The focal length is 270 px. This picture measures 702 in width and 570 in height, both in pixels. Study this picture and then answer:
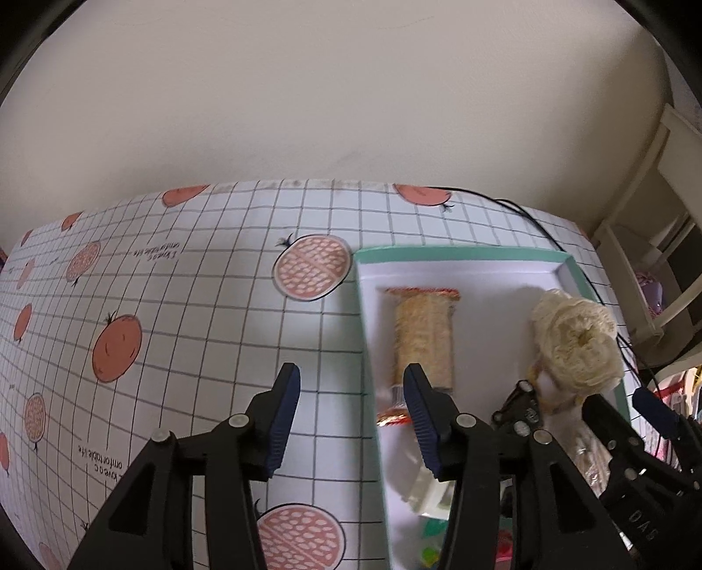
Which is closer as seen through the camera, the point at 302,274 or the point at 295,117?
the point at 302,274

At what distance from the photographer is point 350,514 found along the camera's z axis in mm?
128

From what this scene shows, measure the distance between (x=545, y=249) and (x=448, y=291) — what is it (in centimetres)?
12.3

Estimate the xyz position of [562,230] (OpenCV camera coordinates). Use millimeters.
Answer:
(288, -94, 270)

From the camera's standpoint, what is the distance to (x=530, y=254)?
0.209m

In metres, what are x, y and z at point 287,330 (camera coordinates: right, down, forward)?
(-0.045, 0.022, 0.191)

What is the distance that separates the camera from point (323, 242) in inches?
9.21

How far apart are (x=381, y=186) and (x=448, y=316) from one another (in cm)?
17.6

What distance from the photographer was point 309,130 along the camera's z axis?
0.270m

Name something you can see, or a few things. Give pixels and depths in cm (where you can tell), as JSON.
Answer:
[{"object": "teal-rimmed white tray", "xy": [367, 316]}, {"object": "wrapped wafer snack", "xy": [424, 336], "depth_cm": 16.1}]

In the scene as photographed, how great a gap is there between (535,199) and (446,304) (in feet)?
0.983

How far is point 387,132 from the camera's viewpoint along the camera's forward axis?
269 millimetres

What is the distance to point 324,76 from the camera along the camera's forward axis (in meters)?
0.213

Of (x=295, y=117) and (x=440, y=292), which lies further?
(x=295, y=117)

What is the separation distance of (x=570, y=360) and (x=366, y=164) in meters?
0.304

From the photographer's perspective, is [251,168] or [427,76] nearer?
[427,76]

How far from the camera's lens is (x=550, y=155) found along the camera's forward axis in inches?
9.84

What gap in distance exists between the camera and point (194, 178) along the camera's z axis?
0.307m
